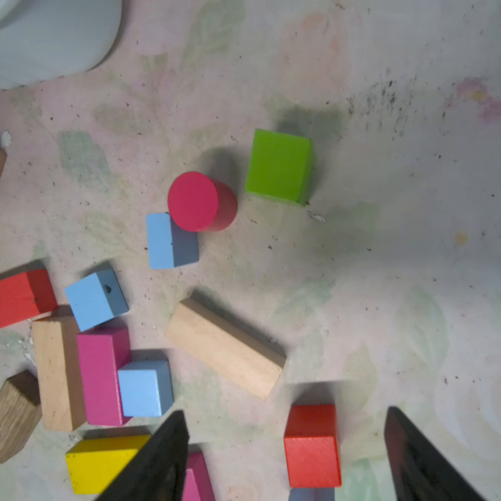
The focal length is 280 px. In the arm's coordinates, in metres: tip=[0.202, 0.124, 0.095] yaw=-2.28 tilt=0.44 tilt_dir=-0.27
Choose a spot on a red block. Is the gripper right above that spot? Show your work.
Red block: pixel (310, 433)
Spot straight below the gripper: (307, 335)
Gap right in the image ≈ 0.004 m
Gap up in the image ≈ -0.044 m
Image right, in the arm's axes = (cos(yaw), sin(yaw)) = (cos(-2.28), sin(-2.28)) = (-0.651, -0.759)
Image up, in the arm's axes = (-sin(yaw), cos(yaw)) = (0.759, -0.651)
Move = gap right × image right + gap up × image up = 0.004 × (-0.651, -0.759) + (-0.044) × (0.759, -0.651) = (-0.036, 0.026) m
Target = tip + move = (0.202, 0.124) + (-0.036, 0.026) = (0.166, 0.150) m
Distance to move = √((-0.036)² + 0.026²) = 0.044 m
Lined up (within 0.02 m)? 0.044 ≥ 0.02, so no
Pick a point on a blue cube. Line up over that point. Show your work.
Blue cube: pixel (96, 296)
Spot straight below the gripper: (307, 335)
Gap right in the image ≈ -0.137 m
Gap up in the image ≈ 0.021 m
Image right, in the arm's axes = (cos(yaw), sin(yaw)) = (cos(-2.28), sin(-2.28)) = (-0.651, -0.759)
Image up, in the arm's axes = (-sin(yaw), cos(yaw)) = (0.759, -0.651)
Move = gap right × image right + gap up × image up = -0.137 × (-0.651, -0.759) + 0.021 × (0.759, -0.651) = (0.105, 0.090) m
Target = tip + move = (0.202, 0.124) + (0.105, 0.090) = (0.307, 0.214) m
Distance to move = √(0.105² + 0.090²) = 0.138 m
Lined up before moving (within 0.02 m)? 0.138 ≥ 0.02, so no
